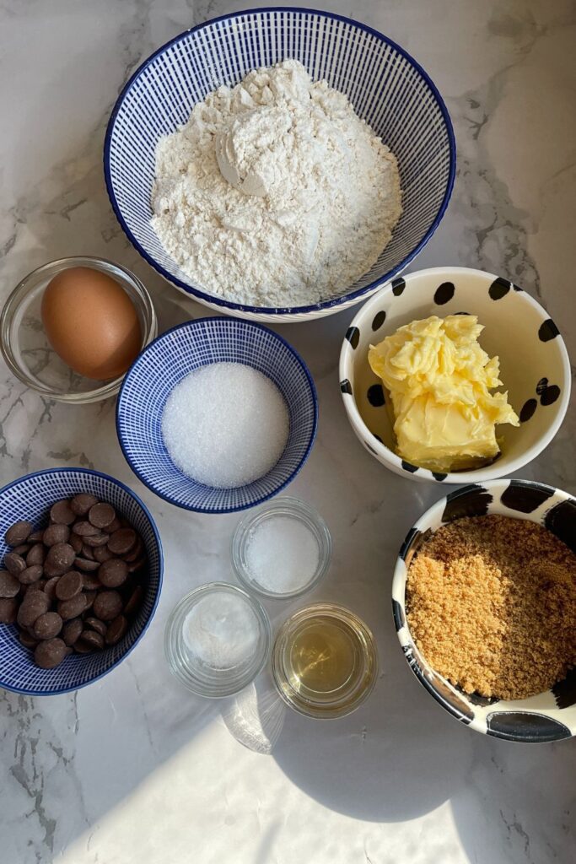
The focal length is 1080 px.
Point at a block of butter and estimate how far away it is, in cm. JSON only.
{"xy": [442, 393], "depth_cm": 45.4}
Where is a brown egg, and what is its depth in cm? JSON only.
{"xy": [91, 323], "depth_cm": 48.0}
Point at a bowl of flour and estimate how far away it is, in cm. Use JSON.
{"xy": [278, 163], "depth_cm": 46.4}
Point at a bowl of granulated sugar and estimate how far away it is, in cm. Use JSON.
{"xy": [217, 415], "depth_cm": 49.3}
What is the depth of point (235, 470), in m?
0.49
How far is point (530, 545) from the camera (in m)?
0.48
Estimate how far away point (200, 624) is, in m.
0.50
